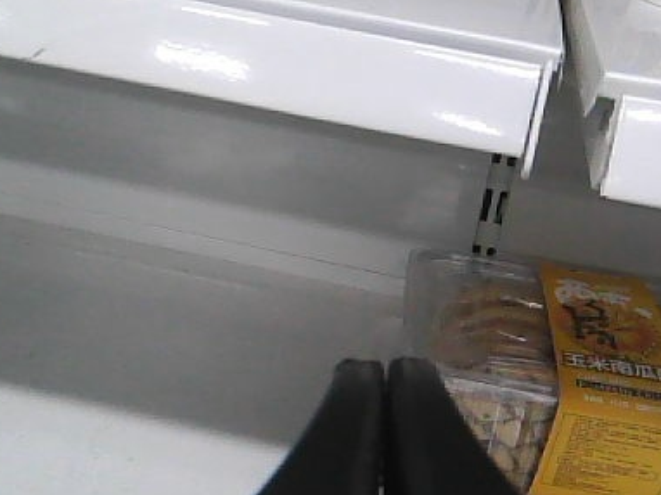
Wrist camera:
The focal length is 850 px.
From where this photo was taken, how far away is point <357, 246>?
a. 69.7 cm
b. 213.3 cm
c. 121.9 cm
a. 69.7 cm
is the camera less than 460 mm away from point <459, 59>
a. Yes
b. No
a. Yes
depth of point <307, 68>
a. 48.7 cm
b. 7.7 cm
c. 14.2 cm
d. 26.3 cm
d. 26.3 cm
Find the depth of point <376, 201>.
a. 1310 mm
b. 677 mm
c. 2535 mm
b. 677 mm
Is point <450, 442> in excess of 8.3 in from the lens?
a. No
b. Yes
a. No
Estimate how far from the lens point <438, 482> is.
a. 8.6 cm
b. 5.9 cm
a. 8.6 cm
